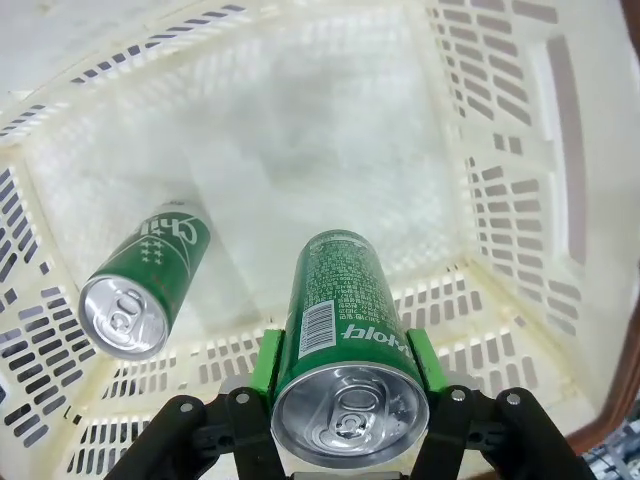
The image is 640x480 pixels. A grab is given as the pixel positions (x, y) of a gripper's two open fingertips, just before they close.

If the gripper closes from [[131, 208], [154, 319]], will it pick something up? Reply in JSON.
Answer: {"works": false, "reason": "finger_hits_object"}

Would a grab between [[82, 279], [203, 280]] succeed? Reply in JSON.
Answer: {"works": true}

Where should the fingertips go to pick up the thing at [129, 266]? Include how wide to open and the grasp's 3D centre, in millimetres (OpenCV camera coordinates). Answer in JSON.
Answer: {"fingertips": [[91, 251], [192, 331]], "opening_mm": 74, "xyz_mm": [-101, 26, 187]}

